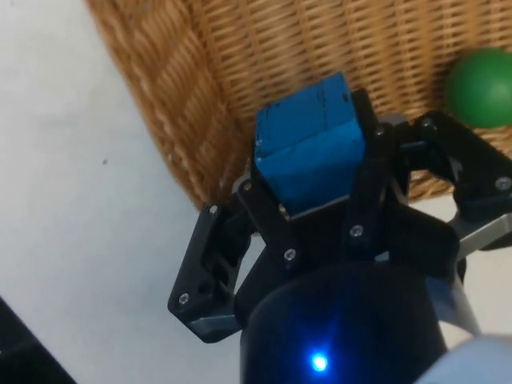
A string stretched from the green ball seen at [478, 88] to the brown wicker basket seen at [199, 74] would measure 15 centimetres.
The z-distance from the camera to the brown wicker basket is 28 centimetres.
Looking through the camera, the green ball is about 26 centimetres away.
